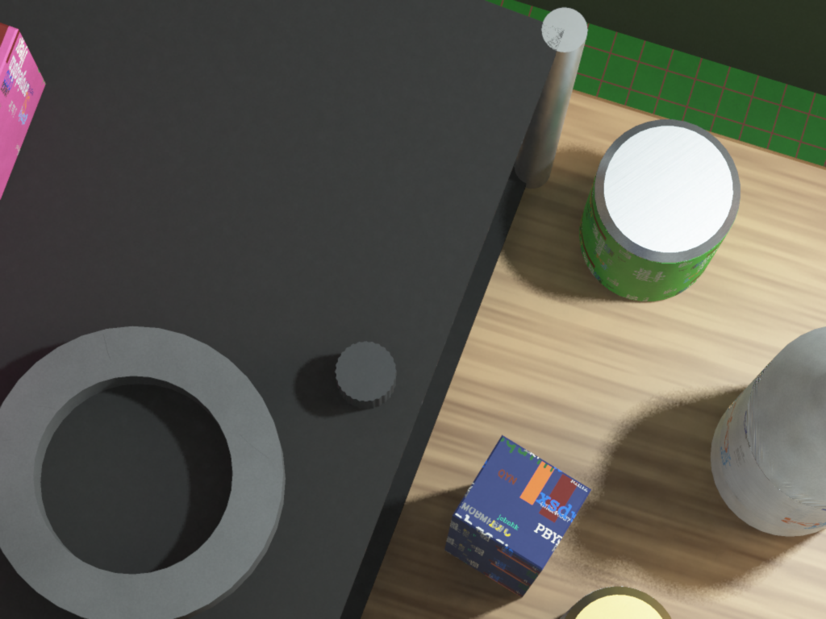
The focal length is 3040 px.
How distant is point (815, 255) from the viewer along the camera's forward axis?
4.872 feet

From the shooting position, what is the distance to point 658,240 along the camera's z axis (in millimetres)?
1362

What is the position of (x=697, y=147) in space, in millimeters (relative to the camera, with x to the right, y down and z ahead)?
(128, -73, 1368)

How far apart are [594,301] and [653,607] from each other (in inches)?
8.10

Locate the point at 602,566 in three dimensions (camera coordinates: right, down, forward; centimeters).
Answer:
(9.1, 12.4, 146.1)

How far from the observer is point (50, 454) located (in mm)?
1182

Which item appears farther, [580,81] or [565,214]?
[580,81]

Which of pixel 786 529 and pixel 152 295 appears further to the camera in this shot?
pixel 786 529

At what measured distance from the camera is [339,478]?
118.1 cm

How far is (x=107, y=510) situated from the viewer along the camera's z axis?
1179mm

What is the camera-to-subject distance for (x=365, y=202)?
3.930 ft

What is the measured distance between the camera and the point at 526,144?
1.400 m

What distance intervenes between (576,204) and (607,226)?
0.124 m

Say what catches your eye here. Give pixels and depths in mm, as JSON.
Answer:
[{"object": "can", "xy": [658, 209], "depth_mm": 1364}, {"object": "box", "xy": [514, 516], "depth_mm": 1264}]

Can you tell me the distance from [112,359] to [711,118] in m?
1.355

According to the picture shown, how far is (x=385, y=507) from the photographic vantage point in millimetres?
1454

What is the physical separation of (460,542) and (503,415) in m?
0.123

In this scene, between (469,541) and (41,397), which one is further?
(469,541)
